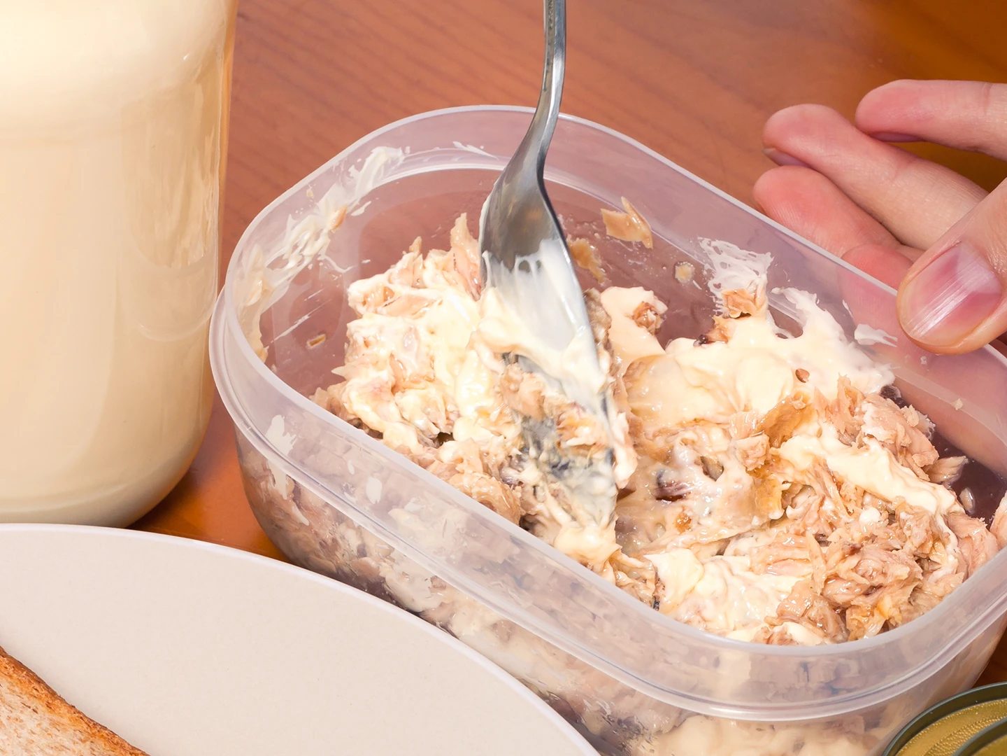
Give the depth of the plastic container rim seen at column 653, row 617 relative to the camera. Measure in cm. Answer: 28.1cm
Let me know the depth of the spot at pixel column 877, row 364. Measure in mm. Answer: 346mm
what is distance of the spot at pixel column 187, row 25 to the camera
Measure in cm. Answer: 27.8cm
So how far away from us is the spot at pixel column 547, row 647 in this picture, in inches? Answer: 11.7in
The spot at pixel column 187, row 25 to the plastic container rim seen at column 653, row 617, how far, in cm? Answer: 11.8cm
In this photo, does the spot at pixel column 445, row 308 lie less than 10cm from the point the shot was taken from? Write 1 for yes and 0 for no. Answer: 0
